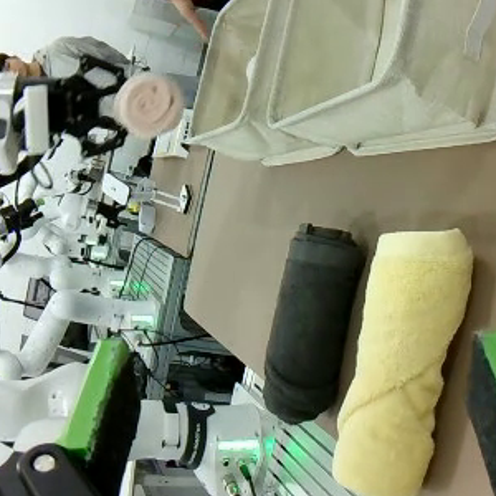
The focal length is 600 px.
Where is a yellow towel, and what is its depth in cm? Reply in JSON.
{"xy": [402, 356], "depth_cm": 44.0}
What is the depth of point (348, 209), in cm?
72.3
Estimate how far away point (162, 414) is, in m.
1.002
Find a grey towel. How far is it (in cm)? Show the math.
Position in the image: (310, 323)
Opposite edges: (290, 424), (332, 228)
Size in the image = sqrt((332 - 290)^2 + (424 - 228)^2) = 200 px
Actual size ≈ 21.3 cm
Distance from the camera = focal length * actual size / size in the image = 600 * 21.3 / 200 = 63.9 cm
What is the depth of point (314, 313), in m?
0.596
